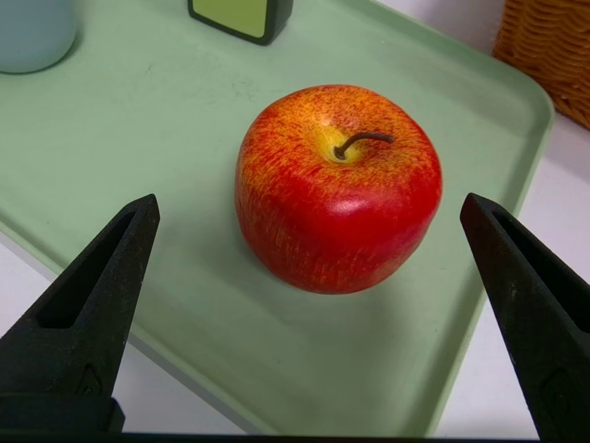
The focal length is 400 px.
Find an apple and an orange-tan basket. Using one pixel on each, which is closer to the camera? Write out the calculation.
Apple: pixel (340, 182), depth ≈ 12.6 cm
Orange-tan basket: pixel (583, 43), depth ≈ 21.8 cm
Depths: 12.6 < 21.8
Closer to the camera: apple
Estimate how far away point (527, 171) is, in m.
0.219
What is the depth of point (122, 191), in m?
0.195
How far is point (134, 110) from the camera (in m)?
0.221
